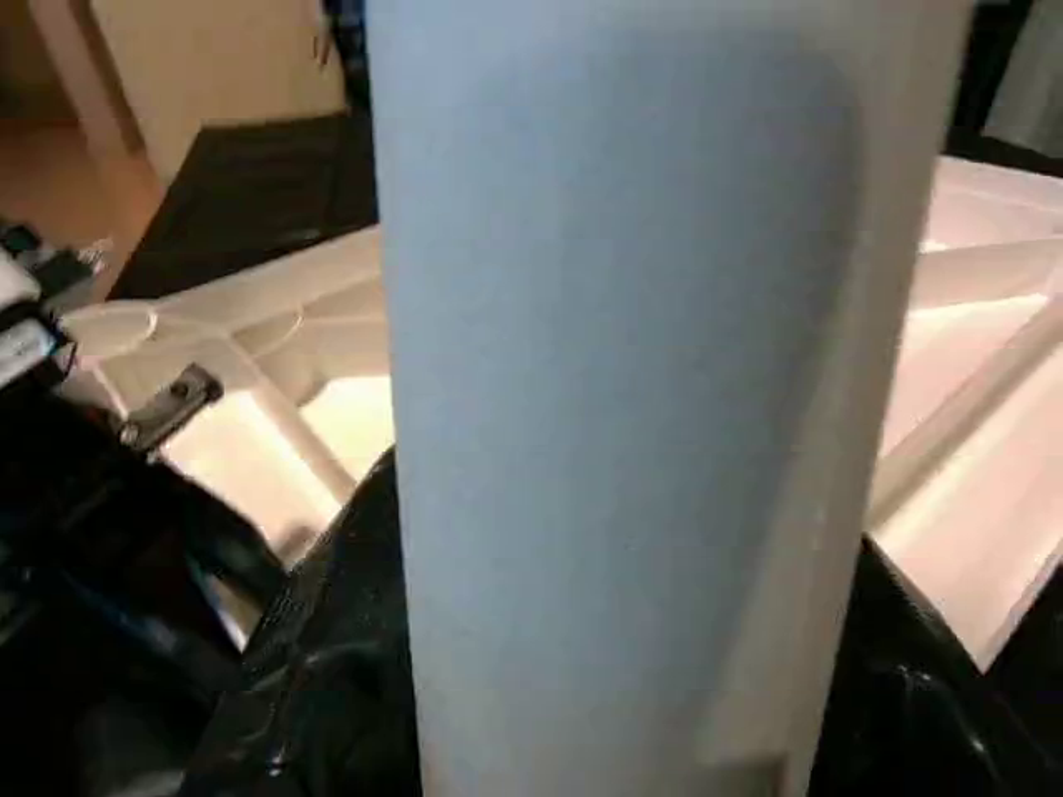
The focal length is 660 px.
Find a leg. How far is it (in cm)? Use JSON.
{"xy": [615, 399], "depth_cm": 5.0}
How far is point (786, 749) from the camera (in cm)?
6.8
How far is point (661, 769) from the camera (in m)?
0.064
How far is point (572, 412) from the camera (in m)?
0.051
